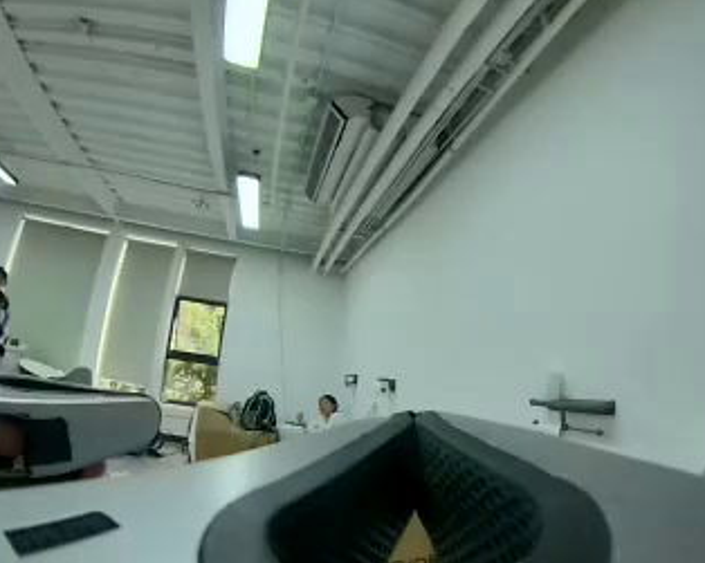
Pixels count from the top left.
The distance from the camera to pixel <436, 277> is 2.35 m.
The depth at pixel <486, 7> is 1.46 m.
The distance from the camera to pixel <627, 72> comes out to 0.90 m.
Between pixel <447, 124> and pixel <263, 30>, the one that lies farther from the camera is pixel <447, 124>.
